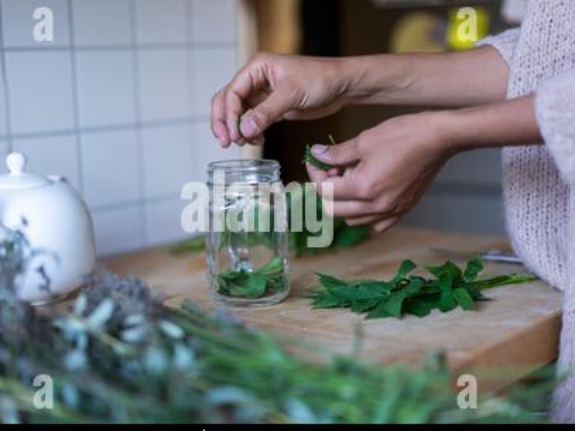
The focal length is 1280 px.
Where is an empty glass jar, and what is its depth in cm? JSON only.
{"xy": [247, 233], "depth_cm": 122.5}
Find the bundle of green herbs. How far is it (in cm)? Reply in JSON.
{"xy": [410, 290], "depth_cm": 114.7}
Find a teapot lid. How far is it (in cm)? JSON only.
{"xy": [16, 175], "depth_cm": 120.0}
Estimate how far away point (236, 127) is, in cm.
128.5
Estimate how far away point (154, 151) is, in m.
1.542
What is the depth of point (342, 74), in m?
1.320
